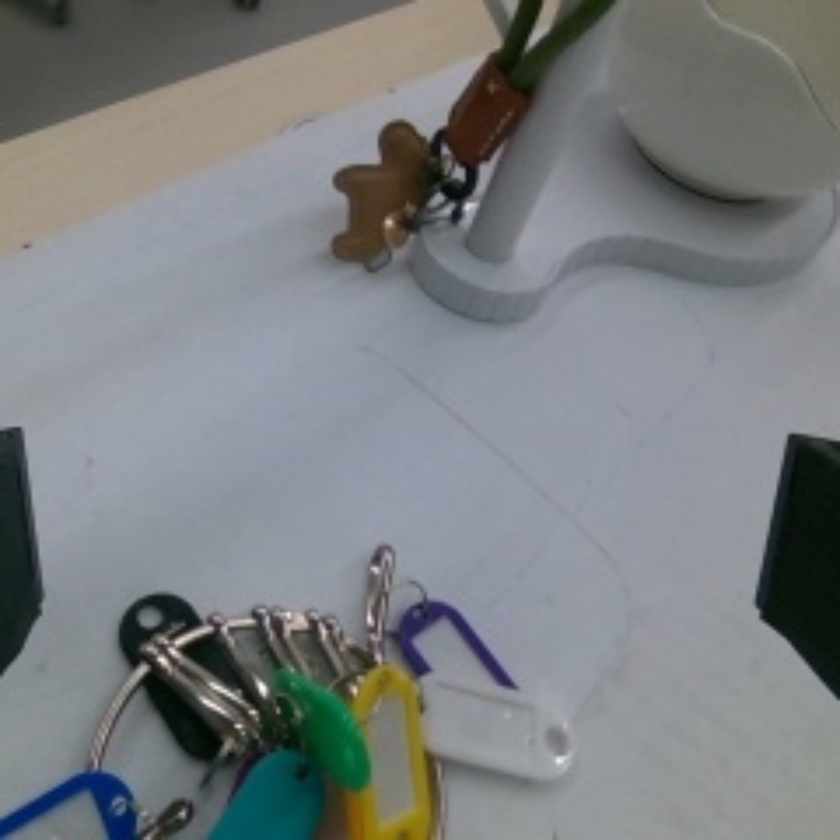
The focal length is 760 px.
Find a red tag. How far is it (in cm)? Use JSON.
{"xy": [488, 110], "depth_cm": 25.0}
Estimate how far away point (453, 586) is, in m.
0.227
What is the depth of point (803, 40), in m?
0.359
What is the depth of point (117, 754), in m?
0.186
